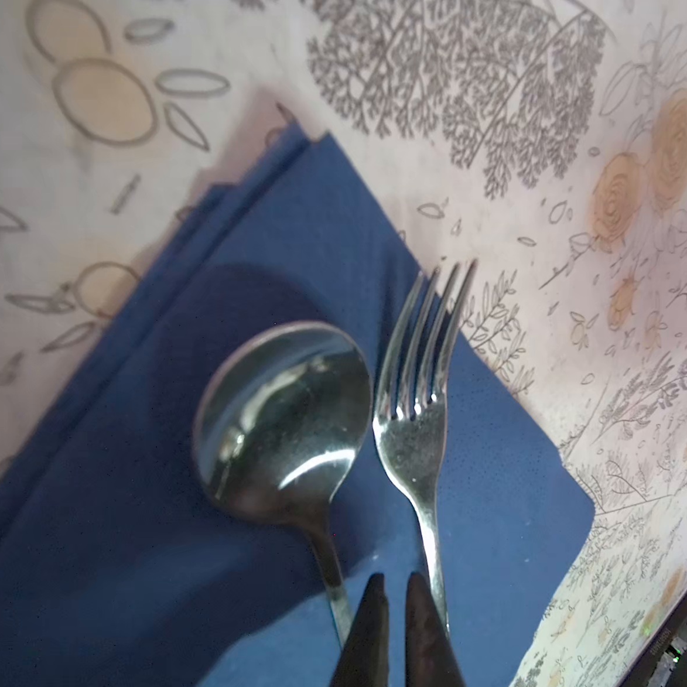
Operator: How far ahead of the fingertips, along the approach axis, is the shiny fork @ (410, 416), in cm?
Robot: Close to 2.0 centimetres.
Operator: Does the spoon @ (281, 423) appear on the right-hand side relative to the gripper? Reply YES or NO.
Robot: NO
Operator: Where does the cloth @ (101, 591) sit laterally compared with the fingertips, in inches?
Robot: Roughly 2.0 inches to the left.
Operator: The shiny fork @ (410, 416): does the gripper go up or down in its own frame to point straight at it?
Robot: You'd move up.
